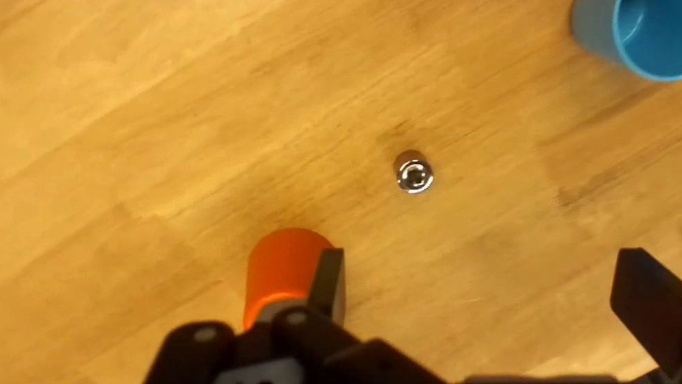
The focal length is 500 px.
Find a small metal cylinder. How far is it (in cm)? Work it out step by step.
Position in the image: (414, 171)
Edge pixels: (409, 150), (418, 192)
Apparent span = √((418 − 409)² + (192 − 150)²) = 43 px
Real span ≈ 3.3 cm
Depth = focal length × real span / apparent span = 500 × 3.3 / 43 = 38.4 cm
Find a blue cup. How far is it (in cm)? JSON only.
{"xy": [654, 12], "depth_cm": 34.9}
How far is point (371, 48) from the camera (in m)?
0.361
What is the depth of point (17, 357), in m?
0.424
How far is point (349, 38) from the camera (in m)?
0.357
